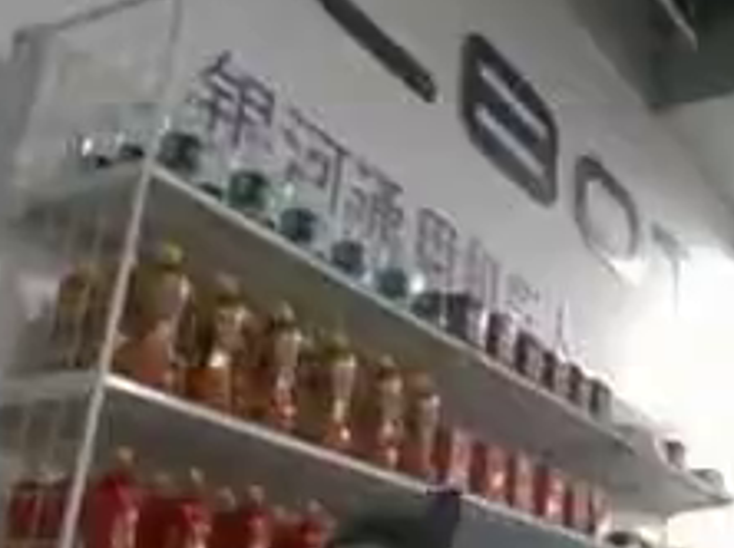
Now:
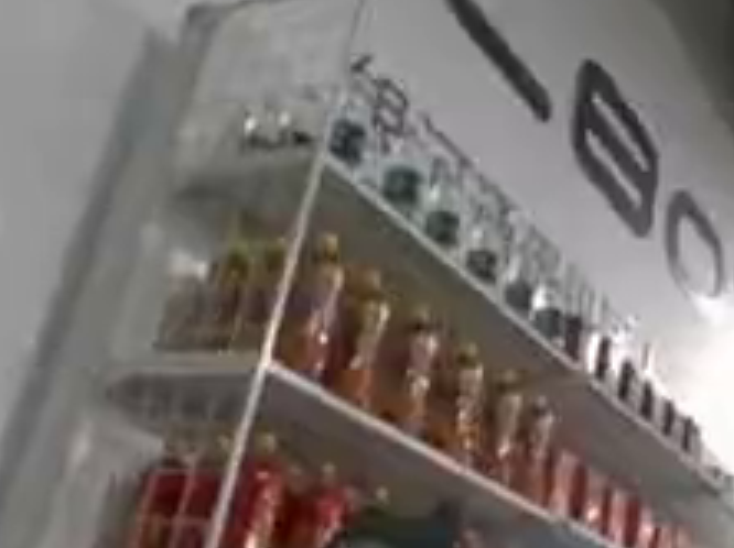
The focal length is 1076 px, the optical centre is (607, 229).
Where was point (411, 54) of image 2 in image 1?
[280, 44]
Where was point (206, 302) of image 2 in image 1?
[53, 323]
